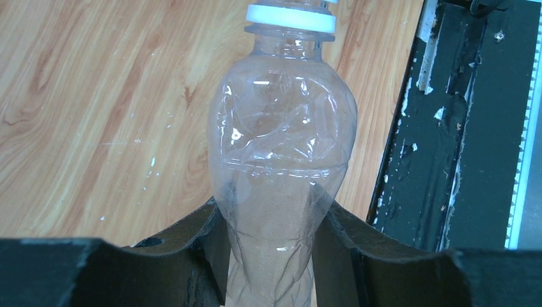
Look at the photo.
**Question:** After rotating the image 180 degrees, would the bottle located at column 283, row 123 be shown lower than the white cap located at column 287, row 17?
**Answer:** No

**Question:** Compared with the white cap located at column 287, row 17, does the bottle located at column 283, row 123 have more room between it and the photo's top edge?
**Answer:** Yes

